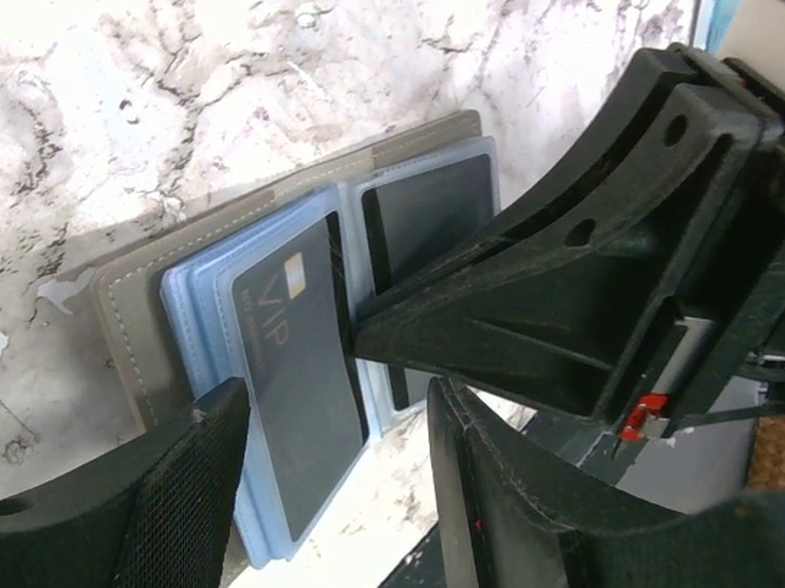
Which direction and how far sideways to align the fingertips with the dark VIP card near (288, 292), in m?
left by 0.014 metres
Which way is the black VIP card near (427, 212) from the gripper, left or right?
right
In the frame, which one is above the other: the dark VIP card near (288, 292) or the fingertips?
the dark VIP card near (288, 292)
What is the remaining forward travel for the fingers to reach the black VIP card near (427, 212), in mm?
~80 millimetres
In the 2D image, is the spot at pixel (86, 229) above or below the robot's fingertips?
above
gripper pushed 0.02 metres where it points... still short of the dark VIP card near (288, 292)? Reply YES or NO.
YES
